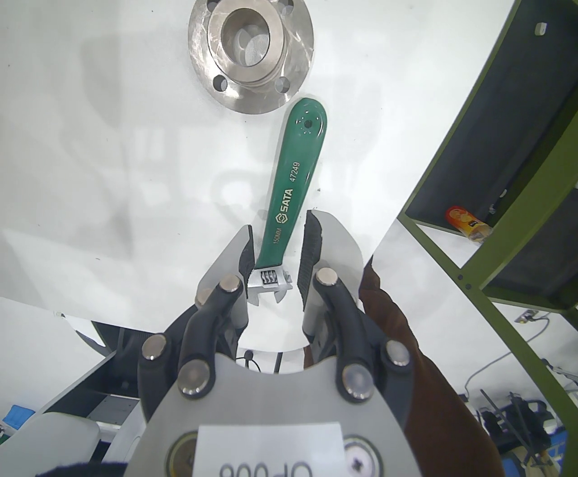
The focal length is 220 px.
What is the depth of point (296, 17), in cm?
8.8
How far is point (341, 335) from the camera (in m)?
0.068
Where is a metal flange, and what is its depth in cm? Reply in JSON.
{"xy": [249, 50], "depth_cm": 10.0}
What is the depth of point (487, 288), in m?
0.425
